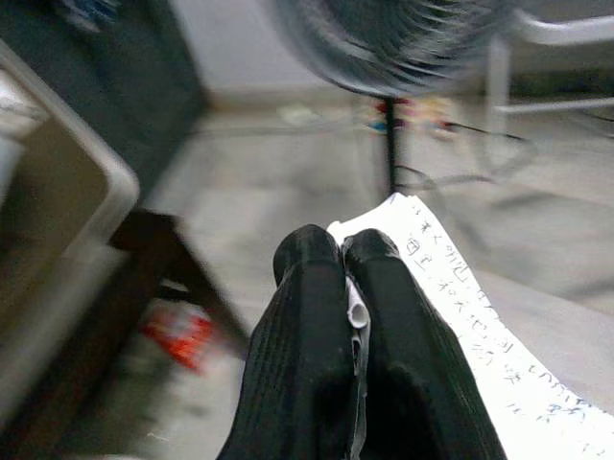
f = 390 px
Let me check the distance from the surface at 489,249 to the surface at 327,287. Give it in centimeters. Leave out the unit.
96.0

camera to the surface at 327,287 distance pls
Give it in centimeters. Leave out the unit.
6.7

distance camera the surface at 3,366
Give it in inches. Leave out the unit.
12.3

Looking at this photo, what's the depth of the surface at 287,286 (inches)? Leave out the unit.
2.8

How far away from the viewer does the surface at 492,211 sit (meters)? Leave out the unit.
0.993

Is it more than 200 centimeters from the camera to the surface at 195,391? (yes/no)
No.

